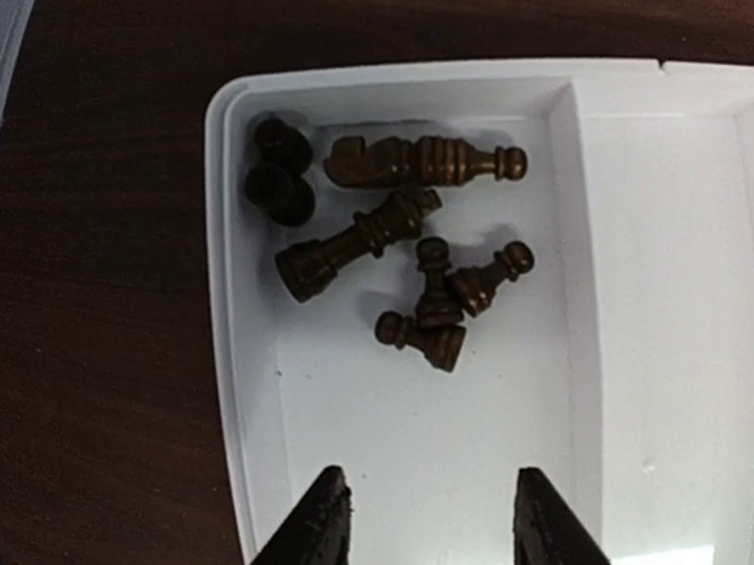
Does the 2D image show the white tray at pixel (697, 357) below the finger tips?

No

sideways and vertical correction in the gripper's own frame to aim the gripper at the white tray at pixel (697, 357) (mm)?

97 mm to the right, 28 mm down

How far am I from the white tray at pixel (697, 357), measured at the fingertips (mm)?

About 124 mm

